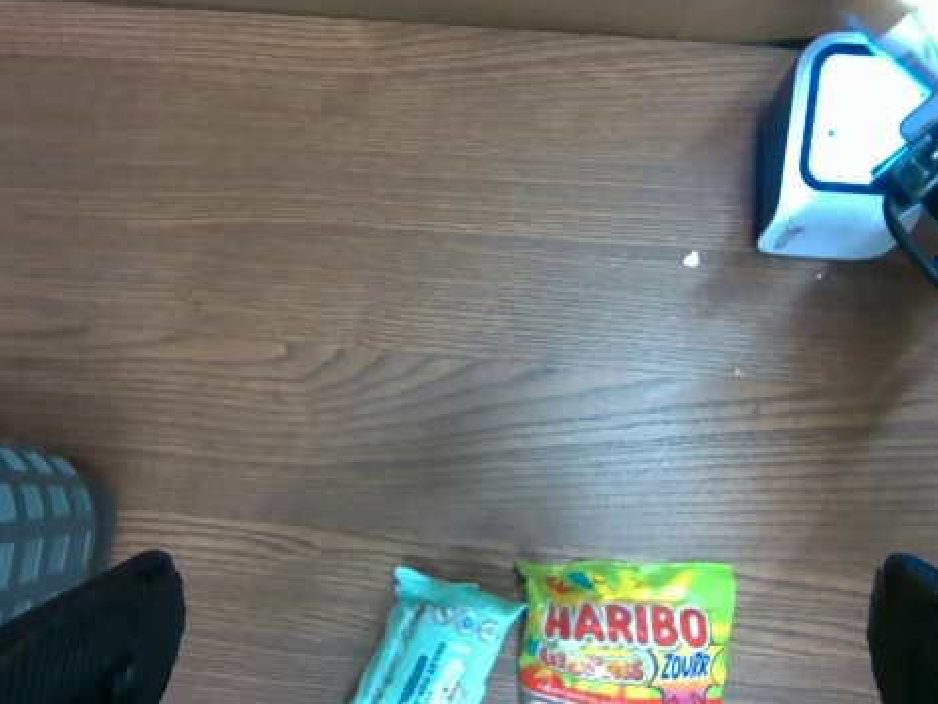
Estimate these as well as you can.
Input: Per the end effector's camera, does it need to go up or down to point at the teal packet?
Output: Down.
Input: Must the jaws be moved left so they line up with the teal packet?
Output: Yes.
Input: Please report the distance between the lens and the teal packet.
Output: 38.9 centimeters.
